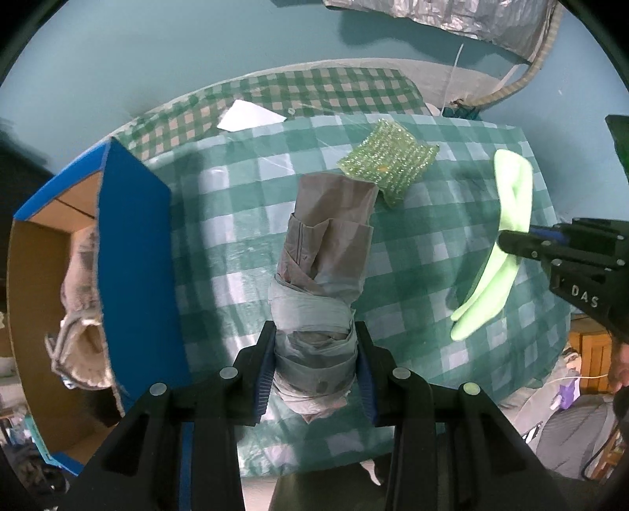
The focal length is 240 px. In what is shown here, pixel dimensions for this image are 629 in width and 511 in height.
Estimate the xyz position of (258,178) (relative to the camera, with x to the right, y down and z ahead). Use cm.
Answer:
(-5.7, -8.9, 23.3)

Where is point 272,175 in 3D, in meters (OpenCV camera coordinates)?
(-0.042, -0.091, 0.234)

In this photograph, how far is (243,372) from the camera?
0.259 ft

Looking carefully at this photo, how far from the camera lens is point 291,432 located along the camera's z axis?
0.639 feet

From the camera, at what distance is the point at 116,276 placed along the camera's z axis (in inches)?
4.78

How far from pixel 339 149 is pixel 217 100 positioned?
62.9cm

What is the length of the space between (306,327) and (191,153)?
25.0cm

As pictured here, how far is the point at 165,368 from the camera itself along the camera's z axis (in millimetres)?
157

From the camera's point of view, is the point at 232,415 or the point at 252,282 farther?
the point at 252,282

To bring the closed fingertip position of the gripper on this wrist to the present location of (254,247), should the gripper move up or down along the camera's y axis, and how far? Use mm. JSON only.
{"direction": "up", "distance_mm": 50}

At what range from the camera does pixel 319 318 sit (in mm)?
94

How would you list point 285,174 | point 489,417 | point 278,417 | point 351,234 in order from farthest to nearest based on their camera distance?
point 285,174 → point 278,417 → point 351,234 → point 489,417

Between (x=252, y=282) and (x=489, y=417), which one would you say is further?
(x=252, y=282)

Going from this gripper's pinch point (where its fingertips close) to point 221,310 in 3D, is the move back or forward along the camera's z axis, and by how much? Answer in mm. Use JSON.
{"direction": "forward", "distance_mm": 81}

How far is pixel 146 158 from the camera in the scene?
594 millimetres

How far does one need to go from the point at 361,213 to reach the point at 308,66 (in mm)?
817

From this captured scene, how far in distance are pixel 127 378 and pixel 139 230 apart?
11.7cm

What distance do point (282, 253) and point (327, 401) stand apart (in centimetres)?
7.0

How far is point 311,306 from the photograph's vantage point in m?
0.096

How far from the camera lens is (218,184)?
230 millimetres

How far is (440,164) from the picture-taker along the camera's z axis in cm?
24.6

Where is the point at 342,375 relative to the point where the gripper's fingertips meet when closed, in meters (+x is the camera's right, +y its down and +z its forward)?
(0.013, 0.012, -0.037)

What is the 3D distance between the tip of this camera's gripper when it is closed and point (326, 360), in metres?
0.041

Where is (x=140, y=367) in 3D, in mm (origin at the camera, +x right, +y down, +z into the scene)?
(-120, 72, 124)

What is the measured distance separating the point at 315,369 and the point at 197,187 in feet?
0.737

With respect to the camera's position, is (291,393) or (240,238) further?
(240,238)

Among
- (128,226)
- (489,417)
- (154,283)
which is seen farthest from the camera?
(154,283)
